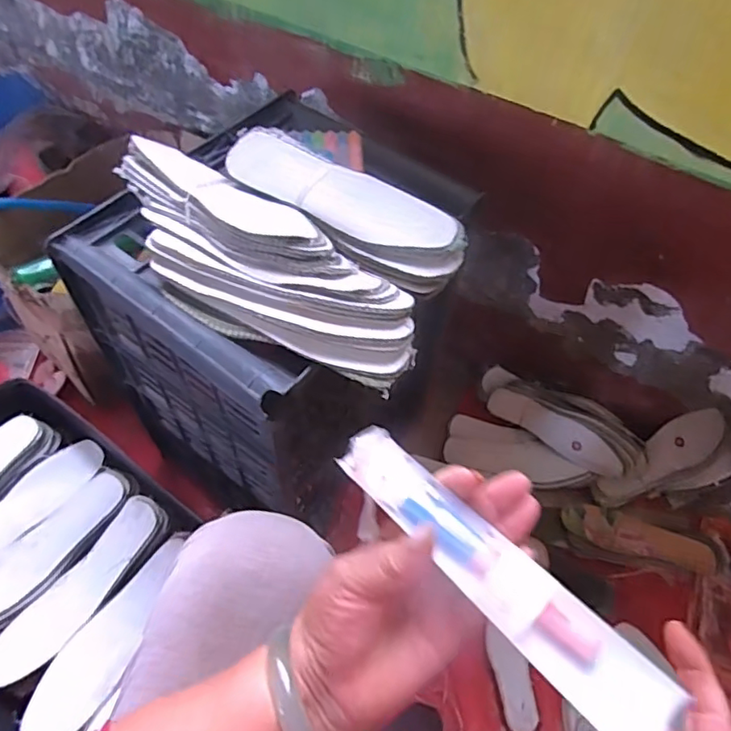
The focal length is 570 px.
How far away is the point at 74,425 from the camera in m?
0.785

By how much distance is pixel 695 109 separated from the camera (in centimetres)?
54.8

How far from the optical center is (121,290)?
0.493 meters

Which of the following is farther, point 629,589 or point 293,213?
point 629,589

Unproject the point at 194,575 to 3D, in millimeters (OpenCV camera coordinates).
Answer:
(-112, 138, 379)

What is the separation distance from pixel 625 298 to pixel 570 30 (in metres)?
0.350

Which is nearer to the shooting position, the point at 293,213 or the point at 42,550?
the point at 293,213

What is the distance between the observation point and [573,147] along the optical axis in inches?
25.01

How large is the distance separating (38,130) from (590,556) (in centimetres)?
116.0

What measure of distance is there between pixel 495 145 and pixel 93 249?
18.40 inches

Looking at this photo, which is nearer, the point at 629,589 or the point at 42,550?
the point at 42,550

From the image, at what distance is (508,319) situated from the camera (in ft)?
2.943

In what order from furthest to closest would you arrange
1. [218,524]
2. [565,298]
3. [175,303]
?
[565,298] → [175,303] → [218,524]

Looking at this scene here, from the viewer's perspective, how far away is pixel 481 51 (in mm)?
609

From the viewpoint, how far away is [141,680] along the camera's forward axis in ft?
1.198

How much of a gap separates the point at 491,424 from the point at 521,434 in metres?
0.053

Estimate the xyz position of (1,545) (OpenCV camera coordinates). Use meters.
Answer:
(-0.440, 0.216, 0.700)

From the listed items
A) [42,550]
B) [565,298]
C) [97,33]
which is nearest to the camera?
[42,550]

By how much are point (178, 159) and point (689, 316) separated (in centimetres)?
63.3

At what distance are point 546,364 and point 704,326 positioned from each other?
25.8cm

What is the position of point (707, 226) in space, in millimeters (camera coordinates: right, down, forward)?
(382, -156, 622)

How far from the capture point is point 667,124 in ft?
1.870

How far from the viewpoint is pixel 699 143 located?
0.567m
